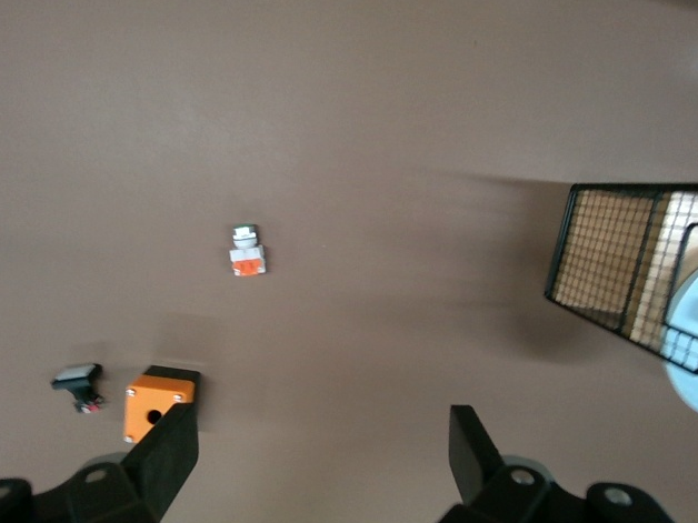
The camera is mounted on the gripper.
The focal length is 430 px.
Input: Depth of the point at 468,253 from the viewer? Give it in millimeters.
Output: 574 mm
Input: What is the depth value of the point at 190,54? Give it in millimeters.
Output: 518 mm
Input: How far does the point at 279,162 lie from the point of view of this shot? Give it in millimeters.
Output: 545 mm
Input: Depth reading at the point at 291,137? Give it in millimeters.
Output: 540 mm
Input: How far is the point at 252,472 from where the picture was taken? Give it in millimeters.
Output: 623 mm
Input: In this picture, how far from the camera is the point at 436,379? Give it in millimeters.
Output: 605 mm
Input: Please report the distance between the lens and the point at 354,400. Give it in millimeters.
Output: 607 mm
